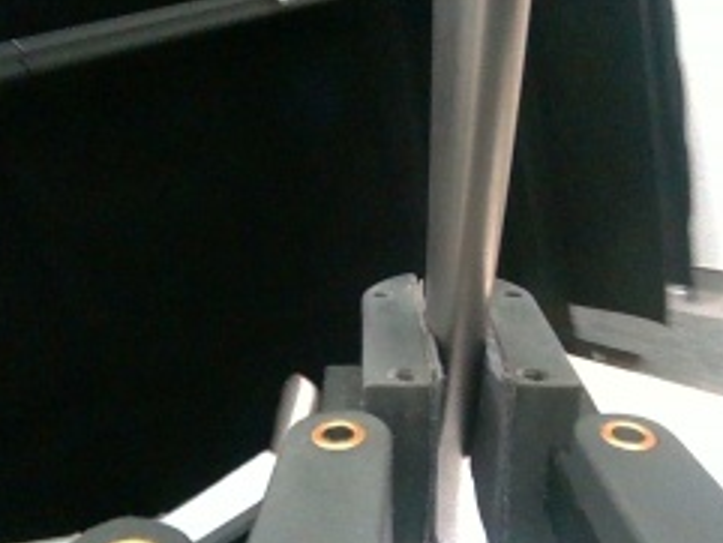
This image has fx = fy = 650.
The actual distance between the surface at <133, 289> and the surface at <382, 22> is close to 25.1 inches.
The actual distance between the surface at <427, 370> and the surface at <364, 166> is close to 44.9 inches.
The actual distance between the surface at <253, 256> and the surface at <616, 145> is close to 32.6 inches.
Weighing the surface at <133, 289> against the surface at <616, 145> for camera distance, the nearer is the surface at <133, 289>.
